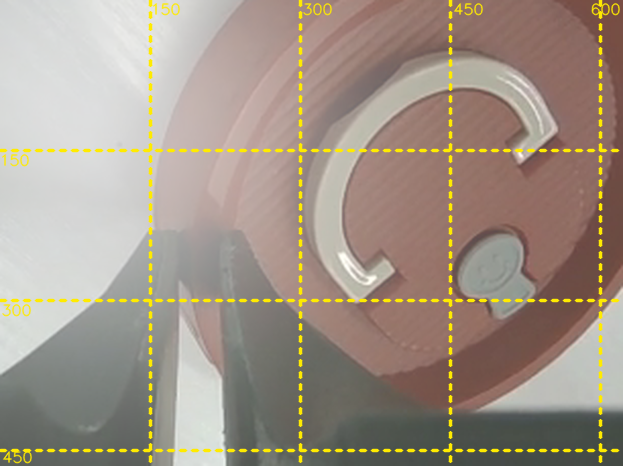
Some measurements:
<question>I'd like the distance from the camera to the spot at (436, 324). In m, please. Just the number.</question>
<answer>0.183</answer>
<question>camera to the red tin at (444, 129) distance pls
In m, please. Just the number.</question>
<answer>0.157</answer>
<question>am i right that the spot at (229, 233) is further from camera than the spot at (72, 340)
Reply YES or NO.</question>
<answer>YES</answer>
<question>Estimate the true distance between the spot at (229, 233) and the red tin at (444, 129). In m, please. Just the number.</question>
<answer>0.047</answer>
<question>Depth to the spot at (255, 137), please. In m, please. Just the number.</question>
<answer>0.137</answer>
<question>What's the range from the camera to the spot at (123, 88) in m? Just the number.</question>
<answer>0.139</answer>
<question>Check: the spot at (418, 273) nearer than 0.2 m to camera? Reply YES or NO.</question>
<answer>YES</answer>
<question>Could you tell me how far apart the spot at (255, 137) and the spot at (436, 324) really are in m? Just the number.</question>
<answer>0.069</answer>
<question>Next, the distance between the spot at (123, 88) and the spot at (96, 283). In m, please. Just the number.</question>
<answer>0.042</answer>
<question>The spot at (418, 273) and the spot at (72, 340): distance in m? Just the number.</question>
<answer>0.095</answer>
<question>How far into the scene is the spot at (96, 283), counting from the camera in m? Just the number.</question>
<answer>0.158</answer>
